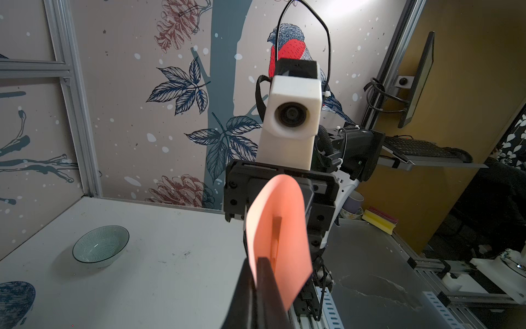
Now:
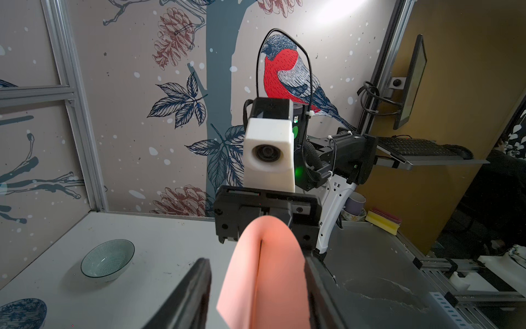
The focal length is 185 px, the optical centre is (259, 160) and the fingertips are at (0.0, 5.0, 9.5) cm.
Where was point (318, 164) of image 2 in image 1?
[329, 149]
